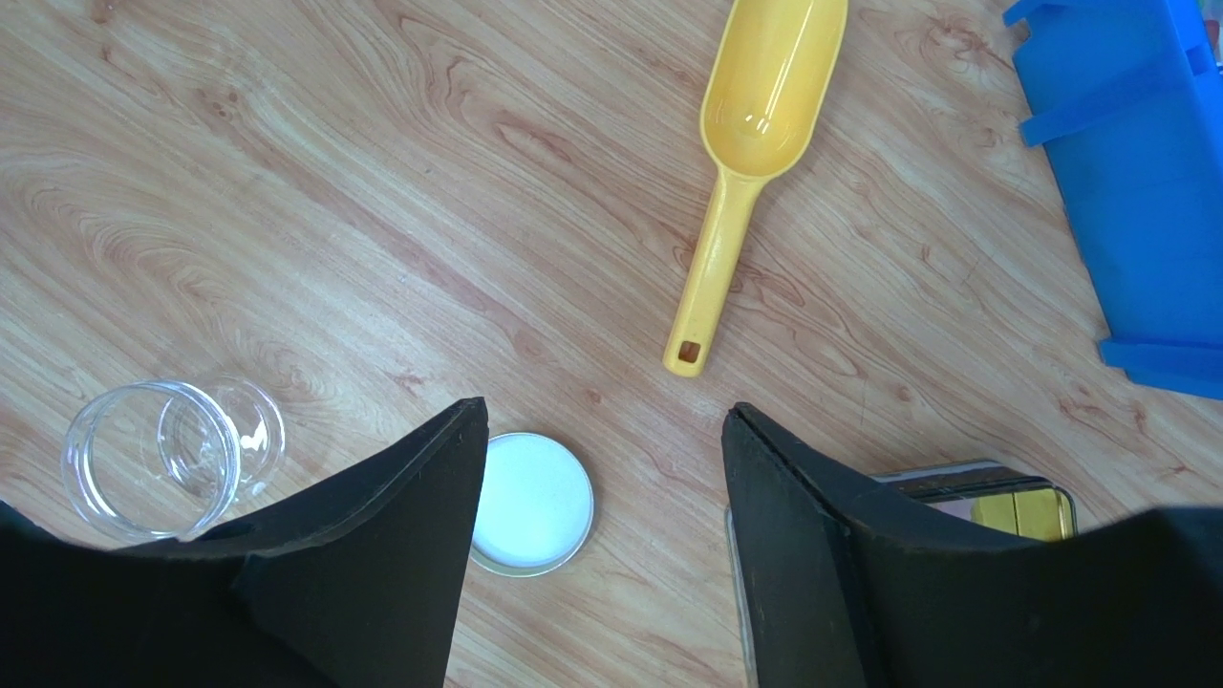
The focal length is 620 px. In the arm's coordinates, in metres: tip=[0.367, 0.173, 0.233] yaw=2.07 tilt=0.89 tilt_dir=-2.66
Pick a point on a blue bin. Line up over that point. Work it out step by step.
Blue bin: pixel (1114, 60)
Where the gripper would land: (597, 373)
Offset right in the image ≈ 0.240 m
Offset up in the image ≈ 0.146 m
Image right, in the arm's axes = (cos(yaw), sin(yaw)) = (cos(2.07), sin(2.07)) = (-0.479, 0.878)
Image up, in the arm's axes = (-sin(yaw), cos(yaw)) = (-0.878, -0.479)
Move = offset right × image right + offset up × image up = 0.240 × (-0.479, 0.878) + 0.146 × (-0.878, -0.479) = (-0.243, 0.141) m
Goal = tip + move = (0.367, 0.173) + (-0.243, 0.141) = (0.124, 0.314) m
Length of the move = √((-0.243)² + 0.141²) = 0.281 m
Lined up already (within 0.02 m)? 0.281 ≥ 0.02, so no
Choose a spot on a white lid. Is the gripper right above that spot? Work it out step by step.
White lid: pixel (537, 495)
Where the gripper would land: (597, 373)
Offset right in the image ≈ -0.036 m
Offset up in the image ≈ -0.073 m
Image right, in the arm's axes = (cos(yaw), sin(yaw)) = (cos(2.07), sin(2.07)) = (-0.479, 0.878)
Image up, in the arm's axes = (-sin(yaw), cos(yaw)) = (-0.878, -0.479)
Move = offset right × image right + offset up × image up = -0.036 × (-0.479, 0.878) + (-0.073) × (-0.878, -0.479) = (0.081, 0.003) m
Goal = tip + move = (0.367, 0.173) + (0.081, 0.003) = (0.448, 0.176) m
Length of the move = √(0.081² + 0.003²) = 0.081 m
Lined up (within 0.02 m)? 0.081 ≥ 0.02, so no
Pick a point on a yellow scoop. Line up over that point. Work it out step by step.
Yellow scoop: pixel (783, 34)
Where the gripper would land: (597, 373)
Offset right in the image ≈ 0.100 m
Offset up in the image ≈ 0.181 m
Image right, in the arm's axes = (cos(yaw), sin(yaw)) = (cos(2.07), sin(2.07)) = (-0.479, 0.878)
Image up, in the arm's axes = (-sin(yaw), cos(yaw)) = (-0.878, -0.479)
Move = offset right × image right + offset up × image up = 0.100 × (-0.479, 0.878) + 0.181 × (-0.878, -0.479) = (-0.207, 0.001) m
Goal = tip + move = (0.367, 0.173) + (-0.207, 0.001) = (0.160, 0.174) m
Length of the move = √((-0.207)² + 0.001²) = 0.207 m
Lined up already (within 0.02 m)? 0.207 ≥ 0.02, so no
